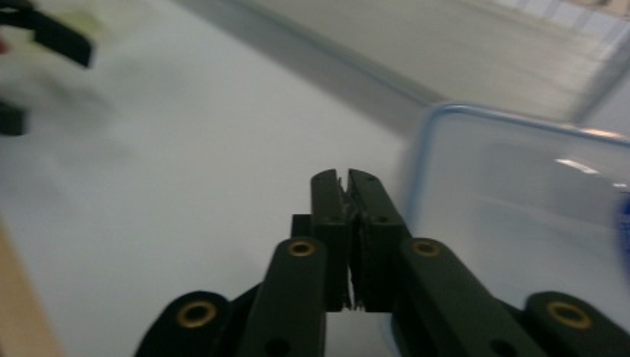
[request] Which is the more faraway one, the spot at pixel x=553, y=139 or the spot at pixel x=226, y=42? Reply in plain English.
[reply] In this photo, of the spot at pixel x=553, y=139 and the spot at pixel x=226, y=42, the more distant one is the spot at pixel x=226, y=42.
[request] how far is it the container at x=520, y=194 to the spot at pixel x=553, y=139
No need to be exact. Reply in plain English.
[reply] The container at x=520, y=194 and the spot at pixel x=553, y=139 sit about 5 cm from each other.
[request] how far away is the container at x=520, y=194 from the camera in this shot
No need to be exact. Reply in plain English.
[reply] In camera coordinates, the container at x=520, y=194 has a depth of 21 cm.
[request] What's the distance from my viewpoint to the spot at pixel x=207, y=155? No need to be exact. Reply in plain English.
[reply] The estimated depth of the spot at pixel x=207, y=155 from the camera is 23 cm.
[request] 30 cm — is the spot at pixel x=549, y=203 closer than that to the camera? Return a boolean.
[reply] True
